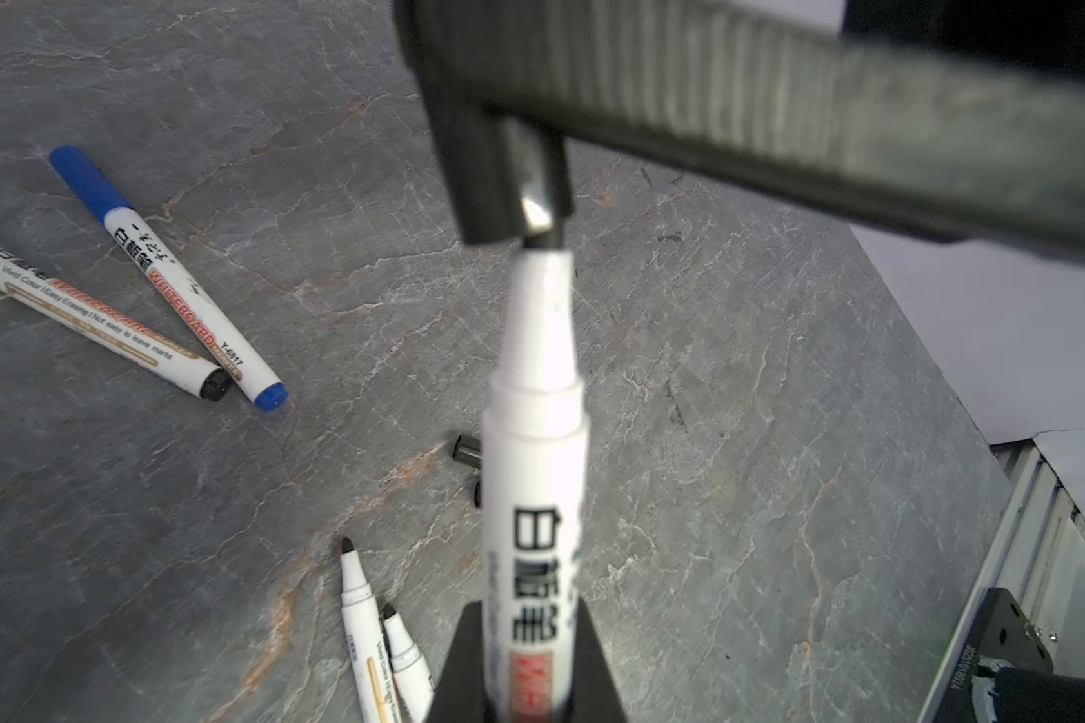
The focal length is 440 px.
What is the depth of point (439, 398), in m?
0.232
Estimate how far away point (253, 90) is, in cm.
24.6
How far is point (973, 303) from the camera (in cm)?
45.3
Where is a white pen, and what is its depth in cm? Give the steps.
Position in the image: (526, 686)
Endpoints: (482, 510), (579, 513)
Apparent size = √((579 - 482)² + (513 - 510)²) = 97 px
True size ≈ 1.2 cm
Distance from the camera = focal length × true size / apparent size = 440 × 1.2 / 97 = 5.4 cm
